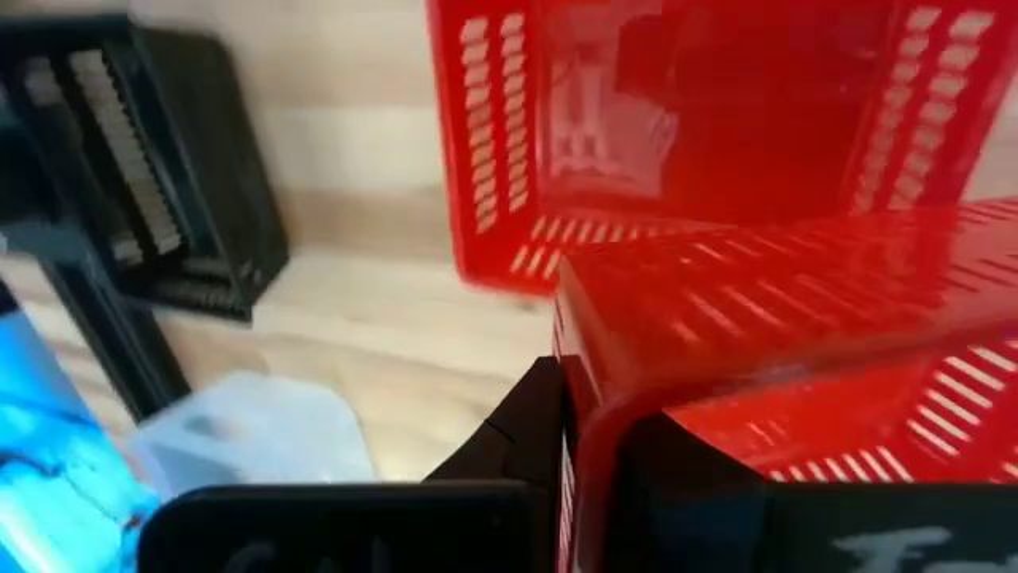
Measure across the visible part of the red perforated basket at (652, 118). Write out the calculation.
Physical size: about 18.2 cm
Edge pixels: (444, 146), (979, 146)
Size in the image = 979 - 444 = 535 px
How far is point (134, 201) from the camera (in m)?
0.32
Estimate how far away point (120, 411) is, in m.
0.53
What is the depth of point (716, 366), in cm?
6.8
